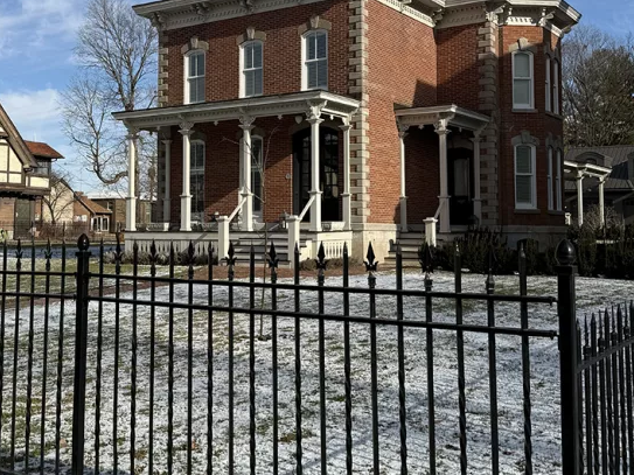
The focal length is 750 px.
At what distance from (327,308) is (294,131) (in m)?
11.5

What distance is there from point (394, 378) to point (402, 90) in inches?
694

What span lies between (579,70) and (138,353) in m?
57.8

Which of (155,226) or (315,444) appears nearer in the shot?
(315,444)

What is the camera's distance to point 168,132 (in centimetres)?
2494

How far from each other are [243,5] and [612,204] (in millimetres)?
35018

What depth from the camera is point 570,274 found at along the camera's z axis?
3210 mm

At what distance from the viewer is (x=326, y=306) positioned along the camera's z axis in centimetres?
1259

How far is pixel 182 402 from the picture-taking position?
670 centimetres

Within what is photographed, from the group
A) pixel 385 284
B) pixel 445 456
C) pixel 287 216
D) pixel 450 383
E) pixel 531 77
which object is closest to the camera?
pixel 445 456

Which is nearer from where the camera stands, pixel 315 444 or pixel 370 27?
pixel 315 444

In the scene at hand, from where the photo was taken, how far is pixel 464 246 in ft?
64.1

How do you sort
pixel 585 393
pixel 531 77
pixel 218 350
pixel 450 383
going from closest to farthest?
pixel 585 393 < pixel 450 383 < pixel 218 350 < pixel 531 77

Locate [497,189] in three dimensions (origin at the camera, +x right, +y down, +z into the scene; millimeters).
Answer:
(5617, -1511, 24323)

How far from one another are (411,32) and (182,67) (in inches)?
299

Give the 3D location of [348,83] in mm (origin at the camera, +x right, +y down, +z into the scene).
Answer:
(887, -4503, 22043)

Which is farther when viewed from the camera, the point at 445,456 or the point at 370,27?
the point at 370,27

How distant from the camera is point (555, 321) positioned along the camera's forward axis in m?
10.6

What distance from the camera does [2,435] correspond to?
5873 millimetres

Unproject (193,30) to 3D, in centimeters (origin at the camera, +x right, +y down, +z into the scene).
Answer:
(-416, -695, 2473)

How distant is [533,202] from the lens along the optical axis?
25.2m

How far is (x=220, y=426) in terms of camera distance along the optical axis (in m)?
5.91

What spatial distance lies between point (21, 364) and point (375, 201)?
15.1 metres
